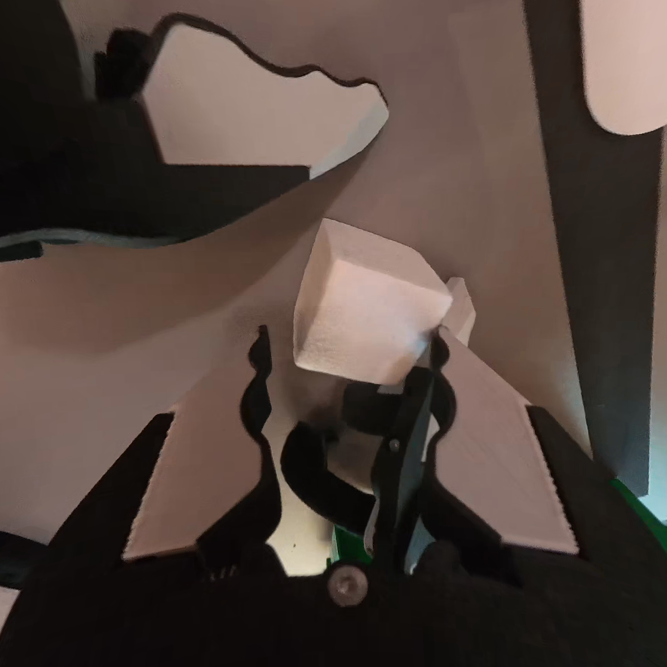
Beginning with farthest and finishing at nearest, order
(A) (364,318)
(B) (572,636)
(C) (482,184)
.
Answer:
1. (C) (482,184)
2. (A) (364,318)
3. (B) (572,636)

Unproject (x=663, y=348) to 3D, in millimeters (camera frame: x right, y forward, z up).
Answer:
(222, 220, -11)

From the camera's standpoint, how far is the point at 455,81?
135 millimetres

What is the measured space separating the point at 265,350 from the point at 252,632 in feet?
0.297

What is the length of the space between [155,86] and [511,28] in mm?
125

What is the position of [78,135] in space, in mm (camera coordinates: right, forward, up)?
(-45, 67, 34)

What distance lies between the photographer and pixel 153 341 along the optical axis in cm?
18.7

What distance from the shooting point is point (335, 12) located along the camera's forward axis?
0.124 metres

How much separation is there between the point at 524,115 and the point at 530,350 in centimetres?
12.9

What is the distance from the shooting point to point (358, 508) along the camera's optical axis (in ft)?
0.519

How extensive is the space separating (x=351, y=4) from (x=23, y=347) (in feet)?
0.678

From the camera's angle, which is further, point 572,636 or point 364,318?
point 364,318

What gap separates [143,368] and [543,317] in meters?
0.230

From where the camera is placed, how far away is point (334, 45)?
0.419ft

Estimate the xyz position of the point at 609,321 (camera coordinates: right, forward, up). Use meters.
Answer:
(0.170, 0.204, 0.006)

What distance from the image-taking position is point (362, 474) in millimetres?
269

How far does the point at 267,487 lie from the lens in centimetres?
6.9

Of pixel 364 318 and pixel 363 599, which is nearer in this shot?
pixel 363 599

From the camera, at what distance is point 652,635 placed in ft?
0.143

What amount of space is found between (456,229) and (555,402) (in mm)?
165

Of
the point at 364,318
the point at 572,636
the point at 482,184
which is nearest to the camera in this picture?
the point at 572,636

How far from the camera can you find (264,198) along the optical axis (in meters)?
0.095
